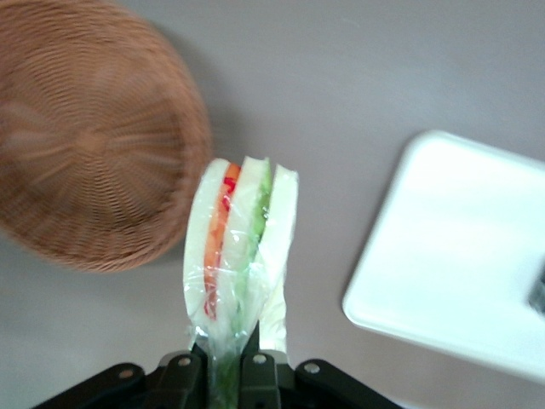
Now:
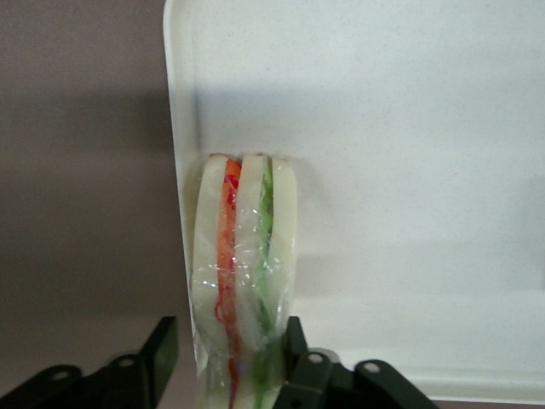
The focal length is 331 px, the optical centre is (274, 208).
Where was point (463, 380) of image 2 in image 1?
[471, 348]
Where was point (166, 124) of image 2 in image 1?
[385, 185]
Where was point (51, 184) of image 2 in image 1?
[316, 195]
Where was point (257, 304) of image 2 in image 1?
moved
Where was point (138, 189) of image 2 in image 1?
[356, 209]
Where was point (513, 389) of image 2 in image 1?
[494, 359]
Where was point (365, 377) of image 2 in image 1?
on the gripper
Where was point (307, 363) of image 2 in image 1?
on the gripper
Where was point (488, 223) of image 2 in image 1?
[508, 268]
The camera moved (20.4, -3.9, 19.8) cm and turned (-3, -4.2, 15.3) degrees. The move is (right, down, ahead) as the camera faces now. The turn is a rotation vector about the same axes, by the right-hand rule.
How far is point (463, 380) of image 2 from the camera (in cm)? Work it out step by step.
Same point in image 1: (471, 348)
Lens distortion: small
With the camera's turn undone = (471, 348) rotated by (3, 4.2, -15.3) degrees = (531, 273)
Shift in y = 273 - 380 = -107 px
Pixels from centre = 273 - 208 = 65 px
Depth = (focal length * move down - pixels from centre * move ahead) / shift = (331 * (-3.9) - 65 * 19.8) / (-107) = (-1290.9 - 1287) / (-107) = -2577.9 / (-107) = 24.1 cm
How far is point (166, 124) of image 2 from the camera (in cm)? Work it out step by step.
Same point in image 1: (385, 185)
Lens distortion: small
With the camera's turn undone = (385, 185) rotated by (3, 4.2, -15.3) degrees = (401, 134)
Shift in x = 401 - 166 = 235 px
Pixels from centre = 401 - 274 = 127 px
Depth = (focal length * move right - pixels from centre * move ahead) / shift = (331 * 20.4 - 127 * 19.8) / 235 = (6752.4 - 2514.6) / 235 = 4237.8 / 235 = 18.0 cm
